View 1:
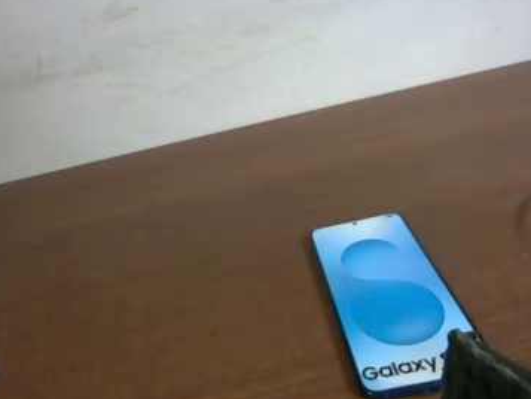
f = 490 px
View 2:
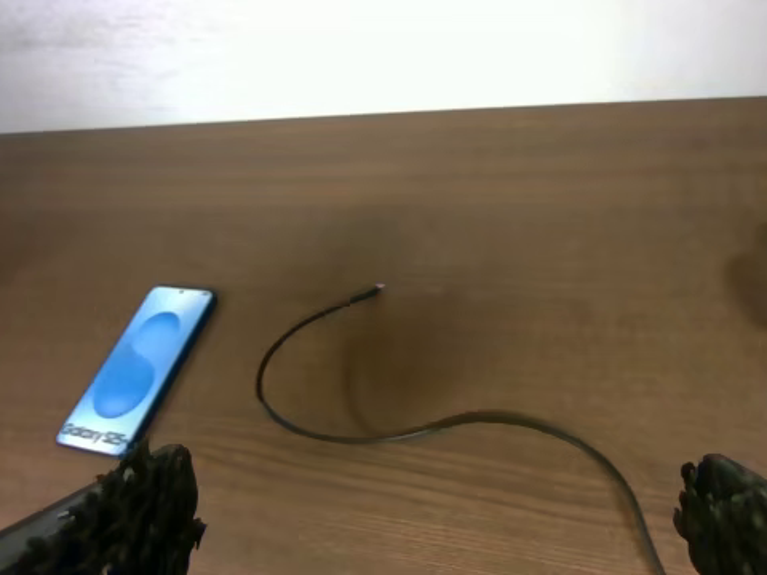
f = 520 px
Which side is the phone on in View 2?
left
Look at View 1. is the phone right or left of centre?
right
